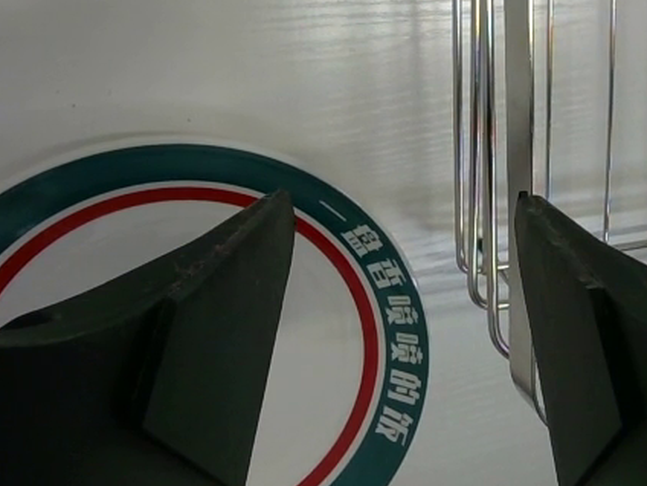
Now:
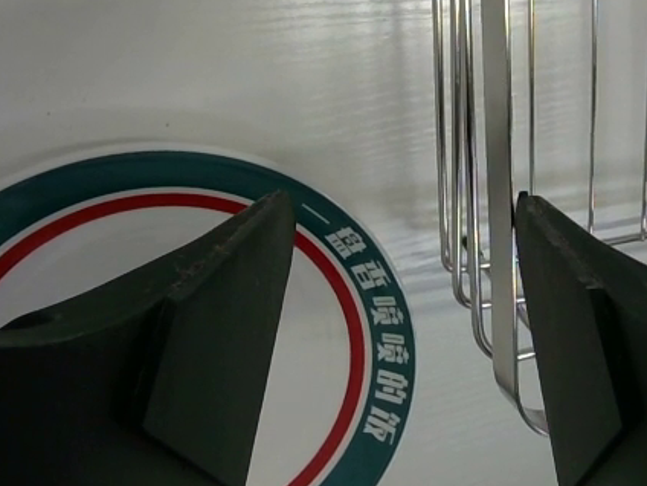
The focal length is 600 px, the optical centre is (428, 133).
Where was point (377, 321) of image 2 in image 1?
[392, 321]
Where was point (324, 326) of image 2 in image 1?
[338, 324]
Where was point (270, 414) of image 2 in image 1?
[283, 412]
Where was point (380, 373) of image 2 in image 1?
[393, 373]
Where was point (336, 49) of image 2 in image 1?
[356, 48]
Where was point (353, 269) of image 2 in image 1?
[369, 268]
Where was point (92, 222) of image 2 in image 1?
[112, 214]
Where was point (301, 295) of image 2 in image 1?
[317, 293]
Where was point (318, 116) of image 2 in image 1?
[337, 115]
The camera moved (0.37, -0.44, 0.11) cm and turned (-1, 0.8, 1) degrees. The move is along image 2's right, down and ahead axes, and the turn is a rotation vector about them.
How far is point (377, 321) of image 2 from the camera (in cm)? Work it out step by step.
Match in image 1: (392, 321)
Lens distortion: small
Corrected for the turn = (392, 321) rotated by (1, -0.8, -1) degrees = (387, 310)
Disparity in y = 310 - 321 = -11 px
Pixels from centre = 310 - 133 = 177 px
Depth = (focal length · move down - pixels from centre · move ahead) / disparity = (600 · (-0.44) - 177 · 0.11) / (-11) = (-264 - 19.47) / (-11) = -283.47 / (-11) = 25.8 cm
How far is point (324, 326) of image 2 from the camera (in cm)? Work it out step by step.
Match in image 1: (338, 324)
Lens distortion: small
Corrected for the turn = (338, 324) rotated by (1, -0.8, -1) degrees = (333, 315)
Disparity in y = 315 - 326 = -11 px
Pixels from centre = 315 - 133 = 182 px
Depth = (focal length · move down - pixels from centre · move ahead) / disparity = (600 · (-0.44) - 182 · 0.11) / (-11) = (-264 - 20.02) / (-11) = -284.02 / (-11) = 25.8 cm
